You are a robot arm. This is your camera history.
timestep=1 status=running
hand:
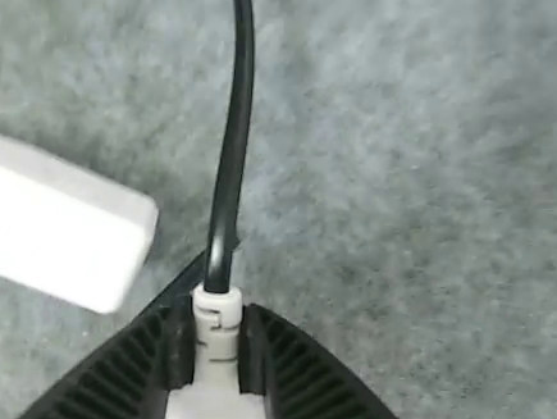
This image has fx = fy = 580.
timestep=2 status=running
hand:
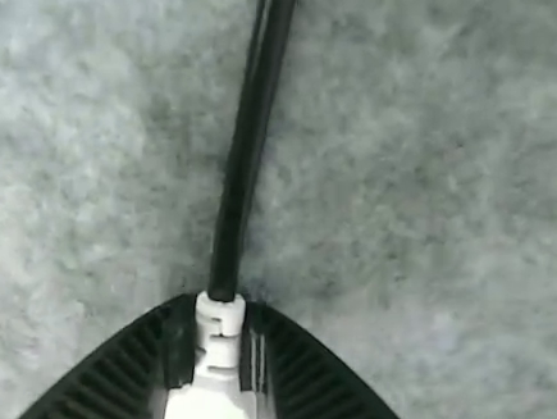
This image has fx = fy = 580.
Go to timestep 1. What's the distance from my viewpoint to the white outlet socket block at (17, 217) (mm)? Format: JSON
{"answer_mm": 128}
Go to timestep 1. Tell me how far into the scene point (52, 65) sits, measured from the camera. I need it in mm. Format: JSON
{"answer_mm": 136}
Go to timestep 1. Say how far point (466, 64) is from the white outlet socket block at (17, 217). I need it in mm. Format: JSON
{"answer_mm": 122}
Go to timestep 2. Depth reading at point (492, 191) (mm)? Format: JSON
{"answer_mm": 109}
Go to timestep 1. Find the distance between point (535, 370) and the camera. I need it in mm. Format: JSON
{"answer_mm": 194}
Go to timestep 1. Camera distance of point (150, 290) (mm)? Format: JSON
{"answer_mm": 155}
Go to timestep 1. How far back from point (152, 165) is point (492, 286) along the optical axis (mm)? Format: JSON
{"answer_mm": 35}
